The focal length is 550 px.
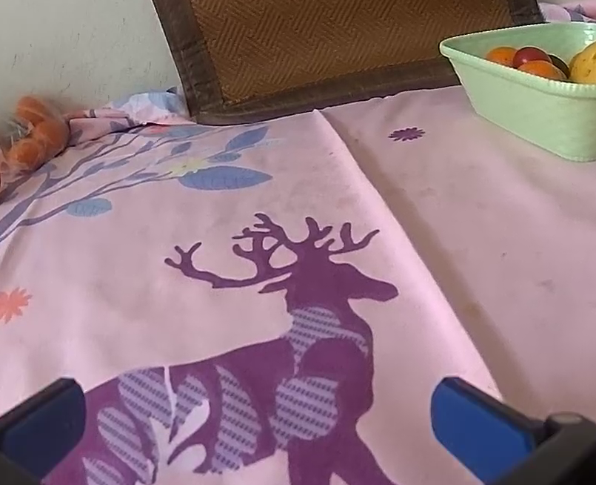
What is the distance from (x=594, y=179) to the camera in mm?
295

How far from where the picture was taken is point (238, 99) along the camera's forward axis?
1.724 feet

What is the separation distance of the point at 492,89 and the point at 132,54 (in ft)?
1.232

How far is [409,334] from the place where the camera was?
0.218 metres

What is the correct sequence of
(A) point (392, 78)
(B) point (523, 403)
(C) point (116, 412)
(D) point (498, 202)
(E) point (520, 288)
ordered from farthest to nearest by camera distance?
(A) point (392, 78), (D) point (498, 202), (E) point (520, 288), (C) point (116, 412), (B) point (523, 403)

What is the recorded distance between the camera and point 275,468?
0.178 metres

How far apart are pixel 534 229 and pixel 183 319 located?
17.9cm

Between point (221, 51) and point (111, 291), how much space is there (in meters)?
0.341

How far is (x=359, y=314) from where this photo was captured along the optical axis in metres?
0.234

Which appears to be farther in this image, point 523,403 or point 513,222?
point 513,222

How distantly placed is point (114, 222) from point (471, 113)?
275 mm

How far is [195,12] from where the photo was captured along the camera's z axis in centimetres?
51.8

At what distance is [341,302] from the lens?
0.796 ft

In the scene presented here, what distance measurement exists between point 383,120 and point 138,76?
0.285 meters

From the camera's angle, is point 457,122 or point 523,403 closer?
point 523,403

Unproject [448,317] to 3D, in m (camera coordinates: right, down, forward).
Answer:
(0.060, 0.030, 0.215)

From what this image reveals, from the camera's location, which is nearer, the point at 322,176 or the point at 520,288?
the point at 520,288

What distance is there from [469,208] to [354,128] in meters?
0.148

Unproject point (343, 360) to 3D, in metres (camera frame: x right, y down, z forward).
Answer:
(0.018, 0.046, 0.214)

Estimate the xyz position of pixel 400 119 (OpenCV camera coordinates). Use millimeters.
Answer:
(80, -96, 419)

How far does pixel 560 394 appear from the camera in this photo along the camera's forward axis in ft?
0.595

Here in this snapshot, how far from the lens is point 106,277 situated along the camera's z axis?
29.2 cm

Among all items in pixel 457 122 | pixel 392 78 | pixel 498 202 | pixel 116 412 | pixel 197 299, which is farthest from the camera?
pixel 392 78
